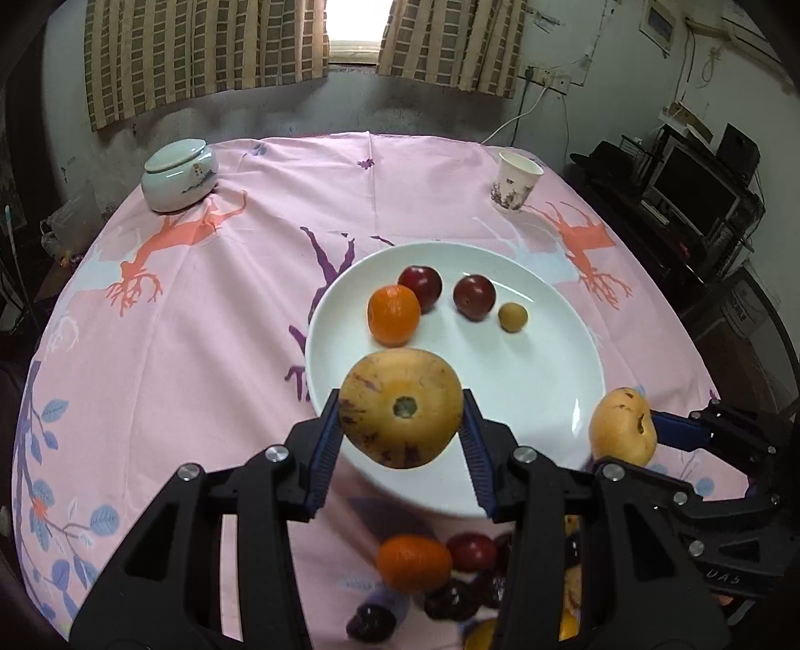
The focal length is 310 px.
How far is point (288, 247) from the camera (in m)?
0.326
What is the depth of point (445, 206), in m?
0.423
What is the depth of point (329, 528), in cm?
16.5
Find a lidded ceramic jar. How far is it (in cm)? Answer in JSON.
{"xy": [179, 175], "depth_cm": 32.2}
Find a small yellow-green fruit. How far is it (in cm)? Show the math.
Pixel: (513, 316)
Edge pixels: (513, 302), (513, 333)
Size in the image = 333 - 302 = 31 px
True size ≈ 2.9 cm
Distance = focal length * true size / size in the image = 310 * 2.9 / 31 = 29.0 cm
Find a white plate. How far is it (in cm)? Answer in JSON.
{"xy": [550, 380], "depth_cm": 25.5}
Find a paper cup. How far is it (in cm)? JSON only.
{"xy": [518, 183], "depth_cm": 39.1}
